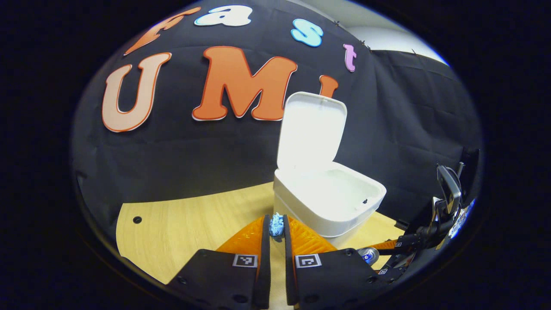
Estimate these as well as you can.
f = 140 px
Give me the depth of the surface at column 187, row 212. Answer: 43.3 centimeters
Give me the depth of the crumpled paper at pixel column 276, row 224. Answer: 12.3 centimeters
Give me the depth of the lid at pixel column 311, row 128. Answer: 29.1 centimeters
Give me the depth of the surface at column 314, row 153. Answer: 32.8 centimeters
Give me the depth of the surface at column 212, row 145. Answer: 45.0 centimeters
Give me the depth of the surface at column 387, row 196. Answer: 63.7 centimeters
